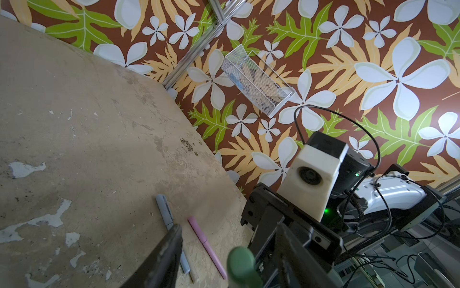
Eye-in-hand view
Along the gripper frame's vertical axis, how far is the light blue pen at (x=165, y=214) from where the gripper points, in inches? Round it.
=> down: 6
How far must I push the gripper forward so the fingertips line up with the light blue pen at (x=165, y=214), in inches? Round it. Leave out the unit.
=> 6
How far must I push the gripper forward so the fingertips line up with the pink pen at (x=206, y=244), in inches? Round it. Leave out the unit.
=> 6
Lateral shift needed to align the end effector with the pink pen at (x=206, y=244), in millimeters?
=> left: 44
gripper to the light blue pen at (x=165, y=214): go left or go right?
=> left
